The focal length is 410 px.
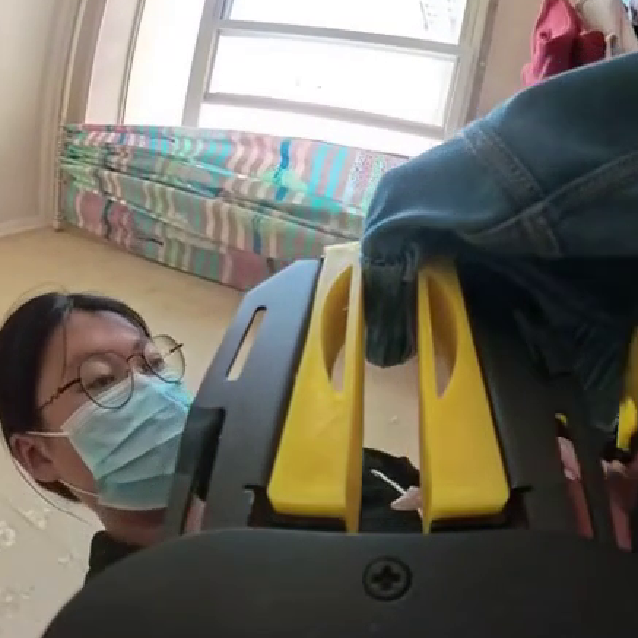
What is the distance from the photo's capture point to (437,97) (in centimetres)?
139.9

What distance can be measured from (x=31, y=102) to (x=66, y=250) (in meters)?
0.832

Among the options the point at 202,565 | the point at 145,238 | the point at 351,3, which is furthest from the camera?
the point at 145,238

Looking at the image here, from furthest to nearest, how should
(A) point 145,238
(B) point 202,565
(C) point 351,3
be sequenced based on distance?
(A) point 145,238, (C) point 351,3, (B) point 202,565

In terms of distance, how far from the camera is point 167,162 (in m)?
1.565

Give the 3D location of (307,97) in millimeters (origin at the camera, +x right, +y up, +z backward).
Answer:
(-73, 920, -1566)

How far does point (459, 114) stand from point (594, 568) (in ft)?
5.078

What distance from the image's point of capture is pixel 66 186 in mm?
1881

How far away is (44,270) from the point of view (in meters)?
1.566

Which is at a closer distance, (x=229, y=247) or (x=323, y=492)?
(x=323, y=492)

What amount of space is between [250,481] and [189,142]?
5.733ft

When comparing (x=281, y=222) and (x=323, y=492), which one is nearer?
(x=323, y=492)

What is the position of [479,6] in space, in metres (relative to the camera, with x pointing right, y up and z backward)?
(0.543, 1.111, -1.113)

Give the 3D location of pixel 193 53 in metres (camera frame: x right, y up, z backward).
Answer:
(-0.648, 1.232, -1.674)

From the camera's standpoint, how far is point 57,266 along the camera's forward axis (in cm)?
162.0

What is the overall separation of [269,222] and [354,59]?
772 millimetres

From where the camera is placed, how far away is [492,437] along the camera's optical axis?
67 mm

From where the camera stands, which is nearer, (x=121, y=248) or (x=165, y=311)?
(x=165, y=311)

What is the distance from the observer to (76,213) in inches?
75.23

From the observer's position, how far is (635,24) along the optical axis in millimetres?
433

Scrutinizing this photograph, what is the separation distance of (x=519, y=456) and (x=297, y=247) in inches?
53.65

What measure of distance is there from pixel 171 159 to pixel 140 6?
102.2cm

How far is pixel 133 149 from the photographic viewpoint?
1610mm
